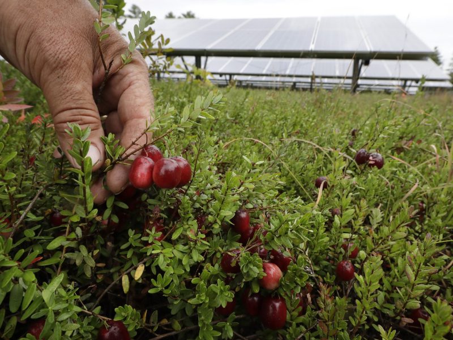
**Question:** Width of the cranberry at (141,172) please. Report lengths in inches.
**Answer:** 0.5 inches or so.

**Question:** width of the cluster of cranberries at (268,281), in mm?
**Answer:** Somewhere near 47 millimeters.

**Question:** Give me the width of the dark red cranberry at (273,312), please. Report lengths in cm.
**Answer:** Maybe 1.5 centimeters.

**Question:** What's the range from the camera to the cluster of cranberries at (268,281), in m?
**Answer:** Around 0.196 meters.

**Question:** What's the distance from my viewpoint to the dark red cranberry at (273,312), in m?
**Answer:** Somewhere near 0.196 meters.

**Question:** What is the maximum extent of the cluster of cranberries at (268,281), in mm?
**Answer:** around 70 millimeters

